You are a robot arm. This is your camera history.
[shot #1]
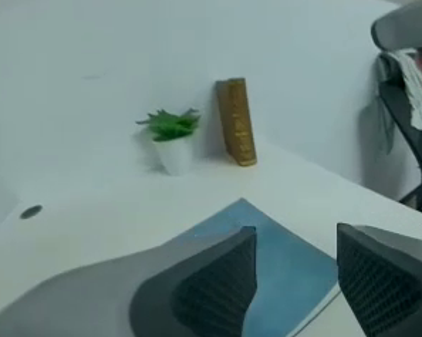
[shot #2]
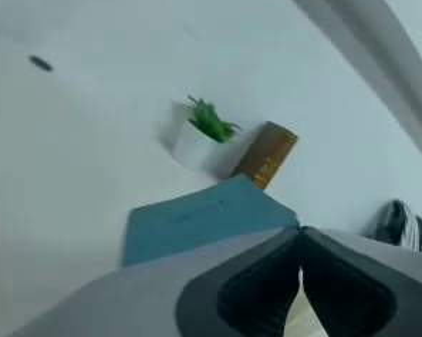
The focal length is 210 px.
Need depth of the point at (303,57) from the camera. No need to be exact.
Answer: Estimated at 551 millimetres.
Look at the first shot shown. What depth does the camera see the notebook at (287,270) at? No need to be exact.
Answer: About 253 millimetres.
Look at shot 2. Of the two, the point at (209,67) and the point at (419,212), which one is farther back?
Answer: The point at (419,212) sits farther back.
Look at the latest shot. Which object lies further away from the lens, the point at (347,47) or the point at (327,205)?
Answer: The point at (327,205), it's more distant.
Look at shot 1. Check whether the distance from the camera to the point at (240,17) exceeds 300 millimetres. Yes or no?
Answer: Yes
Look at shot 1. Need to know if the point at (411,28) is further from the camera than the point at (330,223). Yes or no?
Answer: No
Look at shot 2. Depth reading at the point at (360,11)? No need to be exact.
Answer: It's about 465 millimetres away.
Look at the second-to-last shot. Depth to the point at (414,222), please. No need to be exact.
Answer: Maybe 218 millimetres.
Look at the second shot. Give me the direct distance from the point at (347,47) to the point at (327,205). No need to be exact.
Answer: The distance is about 602 millimetres.
